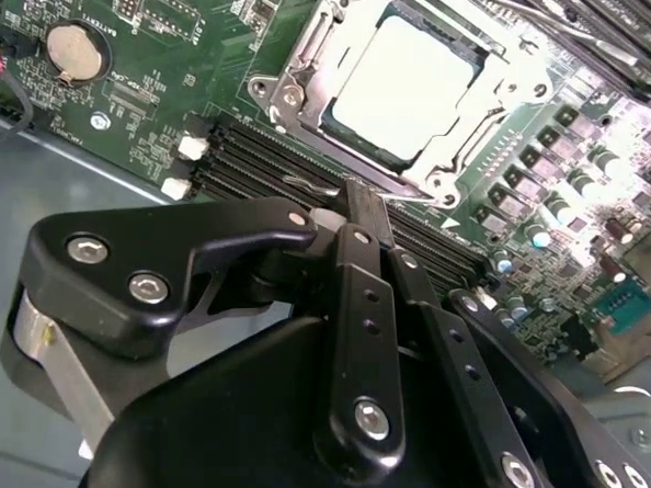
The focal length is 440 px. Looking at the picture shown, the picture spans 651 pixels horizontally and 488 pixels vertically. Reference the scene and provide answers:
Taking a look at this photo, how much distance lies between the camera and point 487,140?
0.572 feet

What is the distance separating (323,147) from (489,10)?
0.256 ft

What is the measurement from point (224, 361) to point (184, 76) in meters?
0.14

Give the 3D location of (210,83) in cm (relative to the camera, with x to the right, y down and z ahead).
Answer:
(-4.5, -6.3, 17.1)

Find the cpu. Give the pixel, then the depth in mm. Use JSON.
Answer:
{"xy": [410, 79], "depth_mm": 159}

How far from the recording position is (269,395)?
2.67 inches

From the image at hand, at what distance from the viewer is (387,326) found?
0.280 feet

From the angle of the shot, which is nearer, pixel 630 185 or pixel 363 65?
pixel 363 65

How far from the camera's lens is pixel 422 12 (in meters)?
0.15

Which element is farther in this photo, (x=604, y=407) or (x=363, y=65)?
(x=604, y=407)

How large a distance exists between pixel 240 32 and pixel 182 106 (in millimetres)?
39

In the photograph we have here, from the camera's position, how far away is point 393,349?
0.262 ft

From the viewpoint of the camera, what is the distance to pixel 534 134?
17.6 cm

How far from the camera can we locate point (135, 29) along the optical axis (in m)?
0.16

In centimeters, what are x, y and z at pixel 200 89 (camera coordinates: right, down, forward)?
(-5.0, -6.2, 17.2)

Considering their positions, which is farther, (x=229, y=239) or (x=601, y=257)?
(x=601, y=257)

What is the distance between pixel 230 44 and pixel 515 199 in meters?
0.13

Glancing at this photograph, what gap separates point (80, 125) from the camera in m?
0.18
